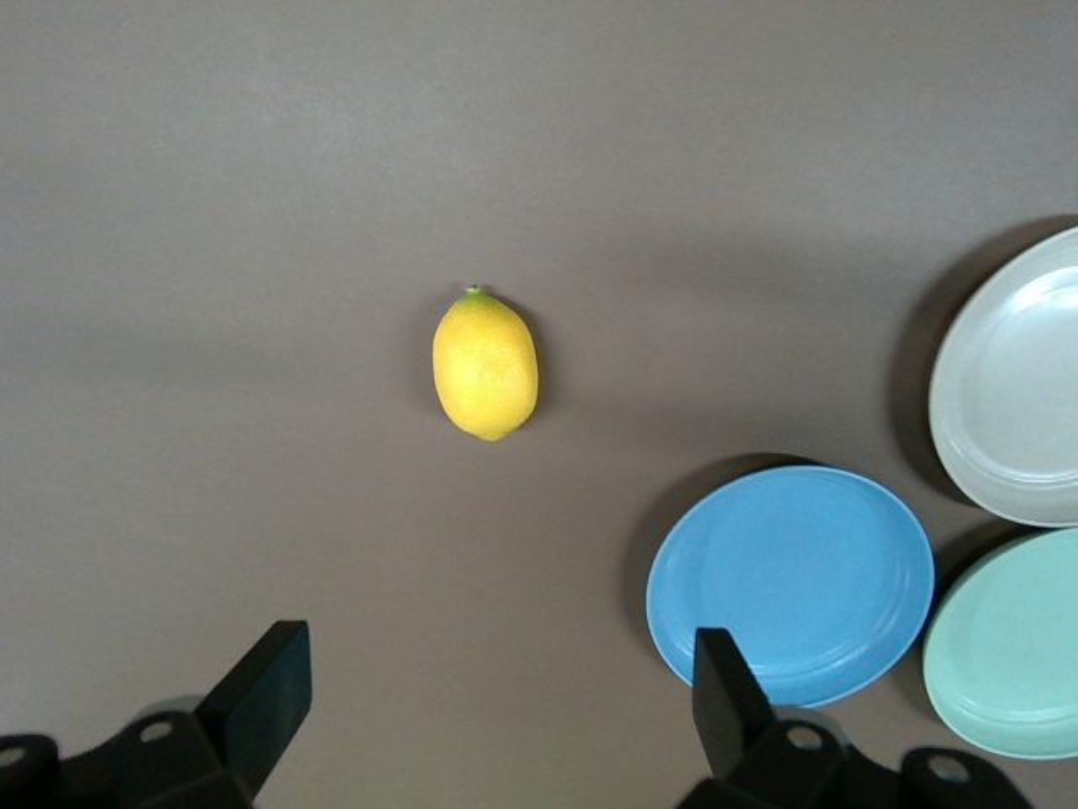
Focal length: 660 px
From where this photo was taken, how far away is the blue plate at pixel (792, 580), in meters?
0.470 meters.

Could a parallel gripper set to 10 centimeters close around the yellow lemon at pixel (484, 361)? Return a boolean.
true

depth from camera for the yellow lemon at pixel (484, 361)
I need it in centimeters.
37.3 centimeters or so.

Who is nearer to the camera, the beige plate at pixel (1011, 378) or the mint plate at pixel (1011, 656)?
The beige plate, it seems.

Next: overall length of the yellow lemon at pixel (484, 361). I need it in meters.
I'd say 0.087 meters.

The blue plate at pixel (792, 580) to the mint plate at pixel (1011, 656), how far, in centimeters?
Around 18.1 centimeters, point to point.

